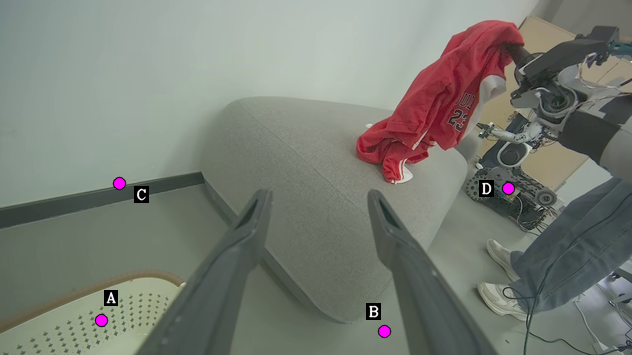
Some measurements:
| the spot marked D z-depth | 1598 mm. |
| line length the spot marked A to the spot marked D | 2072 mm. |
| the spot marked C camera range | 554 mm. |
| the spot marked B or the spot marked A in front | The spot marked A. |
